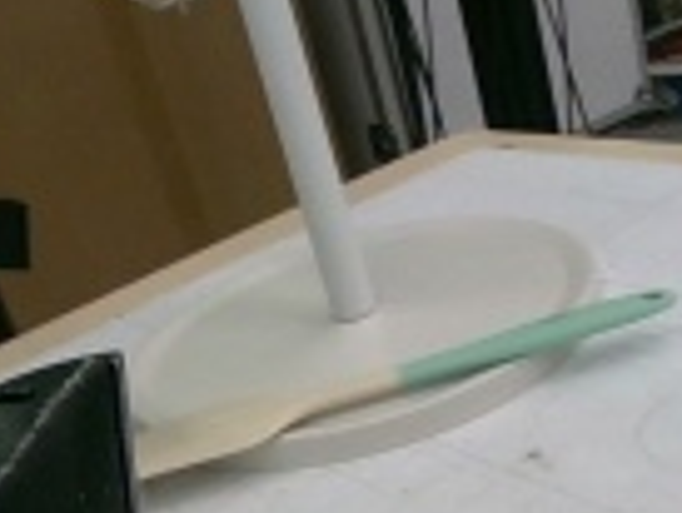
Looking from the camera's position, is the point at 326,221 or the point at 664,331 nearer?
the point at 664,331

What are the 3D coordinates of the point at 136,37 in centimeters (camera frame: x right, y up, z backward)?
(-36.6, 39.3, -206.4)

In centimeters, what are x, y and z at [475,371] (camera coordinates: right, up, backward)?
(4.9, -4.1, -38.6)

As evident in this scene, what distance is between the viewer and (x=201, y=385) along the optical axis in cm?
44.7

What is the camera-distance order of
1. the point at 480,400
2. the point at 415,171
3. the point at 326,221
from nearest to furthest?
the point at 480,400, the point at 326,221, the point at 415,171

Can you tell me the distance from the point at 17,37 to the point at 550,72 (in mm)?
941

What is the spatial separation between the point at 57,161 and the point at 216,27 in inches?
15.62

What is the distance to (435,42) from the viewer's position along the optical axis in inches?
63.10

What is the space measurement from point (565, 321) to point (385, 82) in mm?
1980

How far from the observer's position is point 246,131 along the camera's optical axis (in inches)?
86.46

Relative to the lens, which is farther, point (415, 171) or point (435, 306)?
point (415, 171)

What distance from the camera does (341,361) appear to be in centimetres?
43.0

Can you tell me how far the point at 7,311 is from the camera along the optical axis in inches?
79.92

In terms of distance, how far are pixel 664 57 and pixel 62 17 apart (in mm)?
1649

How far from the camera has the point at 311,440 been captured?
378mm

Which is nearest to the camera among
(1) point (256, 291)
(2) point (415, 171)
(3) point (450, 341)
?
(3) point (450, 341)

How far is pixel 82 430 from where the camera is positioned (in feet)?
0.300

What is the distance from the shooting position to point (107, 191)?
2079mm

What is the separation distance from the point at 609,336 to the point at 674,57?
2.667m

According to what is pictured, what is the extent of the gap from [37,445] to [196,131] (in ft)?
6.868

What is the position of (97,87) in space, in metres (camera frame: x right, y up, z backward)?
(-0.435, 0.300, -2.043)

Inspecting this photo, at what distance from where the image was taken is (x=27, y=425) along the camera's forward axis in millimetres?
85
